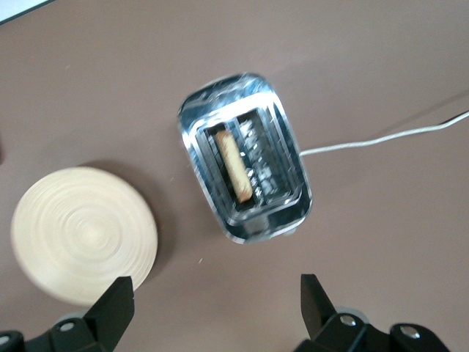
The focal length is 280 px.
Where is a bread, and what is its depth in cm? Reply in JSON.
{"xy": [234, 165], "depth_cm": 41.4}
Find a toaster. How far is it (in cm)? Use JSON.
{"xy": [286, 202], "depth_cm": 43.1}
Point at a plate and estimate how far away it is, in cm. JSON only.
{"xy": [84, 235], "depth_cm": 61.4}
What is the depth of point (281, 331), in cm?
66.5
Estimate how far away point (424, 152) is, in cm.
59.2
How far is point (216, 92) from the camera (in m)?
0.402
